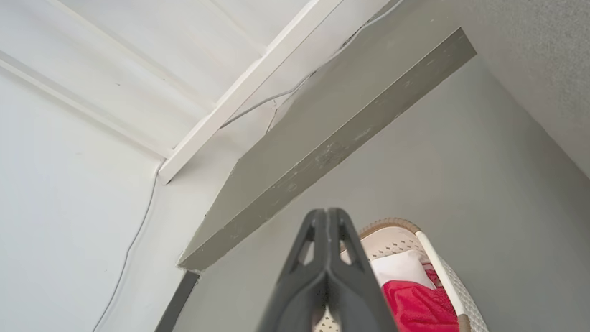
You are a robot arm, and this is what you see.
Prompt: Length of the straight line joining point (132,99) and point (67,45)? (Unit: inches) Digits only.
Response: 7.1

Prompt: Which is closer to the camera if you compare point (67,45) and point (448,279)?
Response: point (448,279)

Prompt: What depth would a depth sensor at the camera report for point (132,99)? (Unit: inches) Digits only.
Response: 37.6

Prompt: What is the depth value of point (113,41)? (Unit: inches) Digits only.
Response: 30.6

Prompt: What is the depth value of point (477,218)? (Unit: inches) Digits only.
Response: 19.6

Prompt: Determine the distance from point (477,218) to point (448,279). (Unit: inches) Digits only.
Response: 8.1

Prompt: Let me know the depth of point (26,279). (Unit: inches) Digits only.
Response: 33.3

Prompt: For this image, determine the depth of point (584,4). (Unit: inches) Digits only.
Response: 7.9

